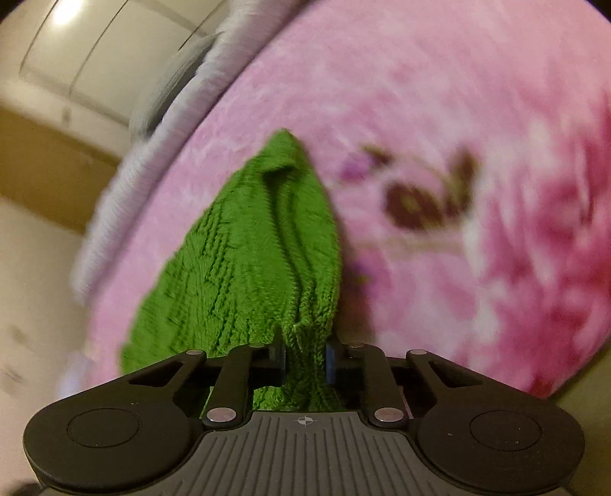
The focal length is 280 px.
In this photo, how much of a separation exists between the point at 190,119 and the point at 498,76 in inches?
30.84

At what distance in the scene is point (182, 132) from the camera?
2.352 feet

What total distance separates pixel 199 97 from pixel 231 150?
1.225 ft

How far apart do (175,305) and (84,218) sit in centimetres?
267.0

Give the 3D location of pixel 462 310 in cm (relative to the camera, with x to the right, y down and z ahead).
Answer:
(8.2, 2.3, 13.1)

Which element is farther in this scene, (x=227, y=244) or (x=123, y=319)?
(x=123, y=319)

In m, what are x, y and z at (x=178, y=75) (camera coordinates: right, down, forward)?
(-0.399, -0.603, 0.691)

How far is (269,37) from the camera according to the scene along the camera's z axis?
0.604 meters

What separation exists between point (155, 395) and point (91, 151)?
2562 millimetres

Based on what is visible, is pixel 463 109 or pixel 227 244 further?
pixel 227 244

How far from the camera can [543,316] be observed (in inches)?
4.04

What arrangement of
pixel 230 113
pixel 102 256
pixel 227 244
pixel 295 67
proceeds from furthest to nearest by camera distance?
1. pixel 102 256
2. pixel 230 113
3. pixel 295 67
4. pixel 227 244

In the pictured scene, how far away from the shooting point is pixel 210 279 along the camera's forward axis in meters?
0.234

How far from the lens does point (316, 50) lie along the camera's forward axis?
0.400 m

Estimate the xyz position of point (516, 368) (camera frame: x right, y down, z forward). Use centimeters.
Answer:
(10.6, 5.1, 10.6)

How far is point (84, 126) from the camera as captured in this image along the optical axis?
1.562 meters

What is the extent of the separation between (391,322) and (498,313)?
61 mm

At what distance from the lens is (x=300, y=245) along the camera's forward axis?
0.600 feet

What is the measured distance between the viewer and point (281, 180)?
222 millimetres

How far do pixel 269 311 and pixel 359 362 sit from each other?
8.5 cm

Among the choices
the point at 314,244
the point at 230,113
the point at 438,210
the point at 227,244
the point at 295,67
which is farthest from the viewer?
the point at 230,113

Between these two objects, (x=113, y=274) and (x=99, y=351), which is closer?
(x=99, y=351)

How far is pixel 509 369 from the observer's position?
10.9 cm
